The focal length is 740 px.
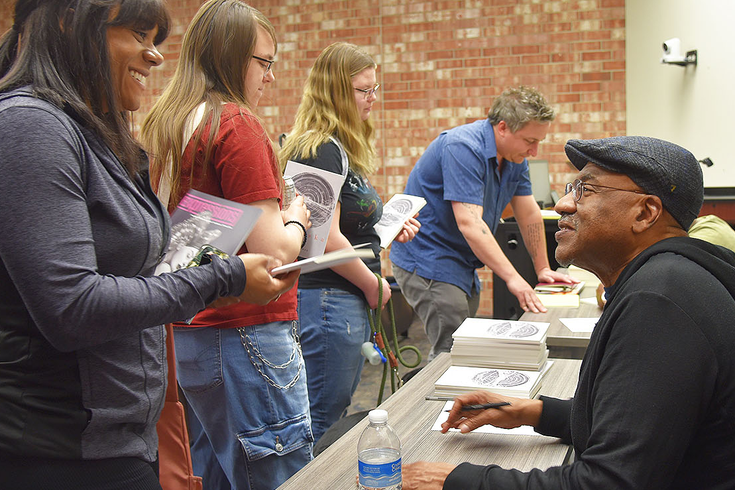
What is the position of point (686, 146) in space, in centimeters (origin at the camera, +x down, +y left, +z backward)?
(-78, -253, -597)

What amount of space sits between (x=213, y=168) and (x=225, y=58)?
27 cm

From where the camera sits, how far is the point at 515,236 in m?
4.86

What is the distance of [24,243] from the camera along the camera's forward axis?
39.1 inches

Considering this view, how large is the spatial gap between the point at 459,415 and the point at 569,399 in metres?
0.27

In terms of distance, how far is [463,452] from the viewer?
146cm

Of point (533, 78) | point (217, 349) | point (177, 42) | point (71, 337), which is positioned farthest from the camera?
point (177, 42)

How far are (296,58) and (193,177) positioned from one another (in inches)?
243

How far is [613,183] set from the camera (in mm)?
1270

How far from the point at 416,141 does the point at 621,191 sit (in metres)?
6.02

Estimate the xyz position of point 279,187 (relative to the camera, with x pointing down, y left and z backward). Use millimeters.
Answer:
(-124, 193, -1615)

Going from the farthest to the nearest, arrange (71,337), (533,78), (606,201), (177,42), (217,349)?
(177,42), (533,78), (217,349), (606,201), (71,337)

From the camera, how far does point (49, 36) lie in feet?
3.66

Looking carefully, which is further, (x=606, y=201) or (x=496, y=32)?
(x=496, y=32)

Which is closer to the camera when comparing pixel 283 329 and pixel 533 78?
pixel 283 329

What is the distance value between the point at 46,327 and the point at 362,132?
163 cm

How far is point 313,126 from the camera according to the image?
2.41 m

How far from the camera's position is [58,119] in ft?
3.44

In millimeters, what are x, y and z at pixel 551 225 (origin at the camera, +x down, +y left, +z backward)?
(-131, -1262, -5138)

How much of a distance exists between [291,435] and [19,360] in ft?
2.36

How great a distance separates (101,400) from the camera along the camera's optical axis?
110 centimetres

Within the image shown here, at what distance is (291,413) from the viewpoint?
164 centimetres

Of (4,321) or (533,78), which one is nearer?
(4,321)
